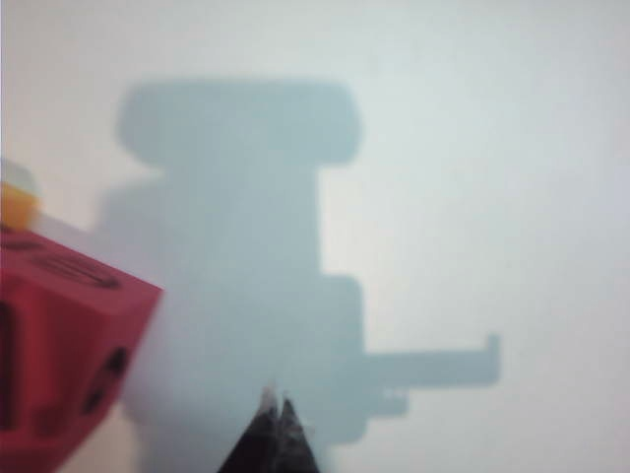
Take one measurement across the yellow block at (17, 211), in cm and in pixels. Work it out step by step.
Actual size ≈ 1.3 cm
Opposite edges: (17, 229), (19, 189)
Size in pixels = √((19 − 17)² + (229 − 189)²) = 40 px
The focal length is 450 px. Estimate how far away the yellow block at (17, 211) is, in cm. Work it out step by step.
Depth = focal length × actual size / size in pixels = 450 × 1.3 / 40 = 14.6 cm
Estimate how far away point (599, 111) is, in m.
0.170
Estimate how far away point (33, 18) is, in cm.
14.3
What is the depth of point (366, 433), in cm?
17.2
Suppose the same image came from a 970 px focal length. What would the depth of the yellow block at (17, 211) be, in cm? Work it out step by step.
Depth = focal length × actual size / size in pixels = 970 × 1.3 / 40 = 31.5 cm
